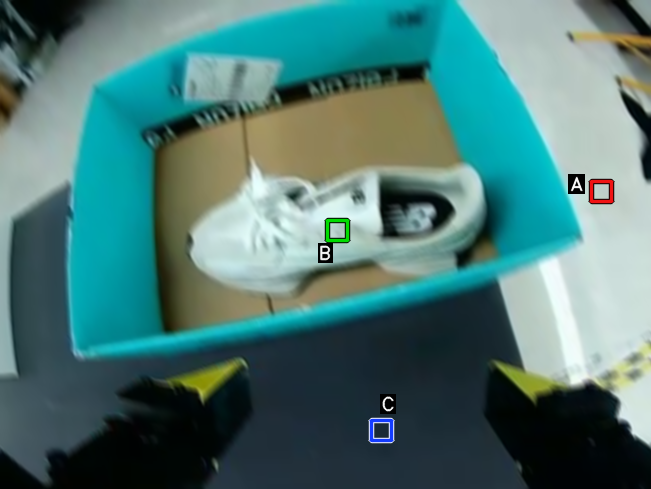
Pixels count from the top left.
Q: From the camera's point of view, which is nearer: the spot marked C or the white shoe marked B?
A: the white shoe marked B
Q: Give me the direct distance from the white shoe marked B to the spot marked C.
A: approx. 22 cm
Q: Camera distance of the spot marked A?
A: approx. 108 cm
